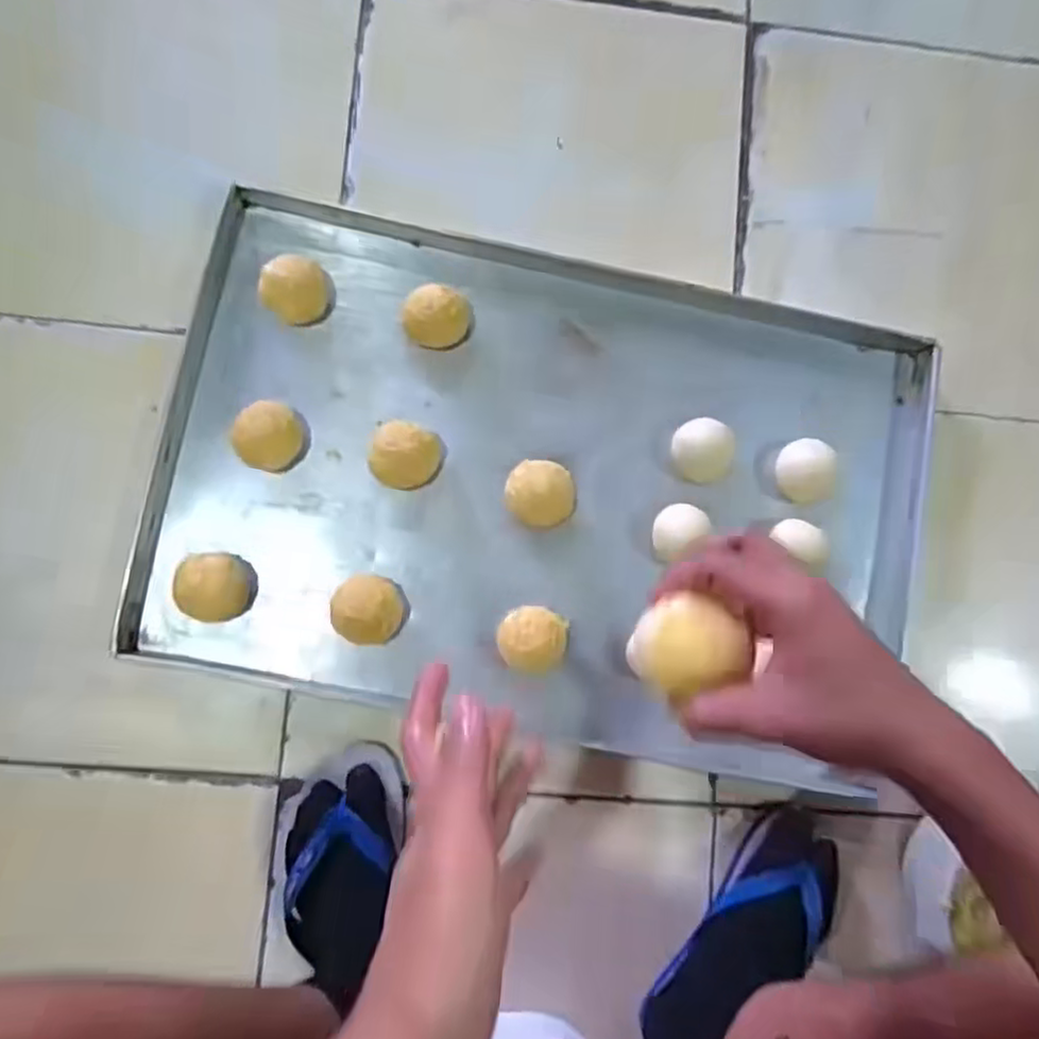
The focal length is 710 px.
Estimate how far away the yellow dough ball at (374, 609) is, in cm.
64.0
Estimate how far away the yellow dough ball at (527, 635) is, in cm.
64.0
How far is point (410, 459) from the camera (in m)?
0.627
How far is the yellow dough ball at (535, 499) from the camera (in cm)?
66.2
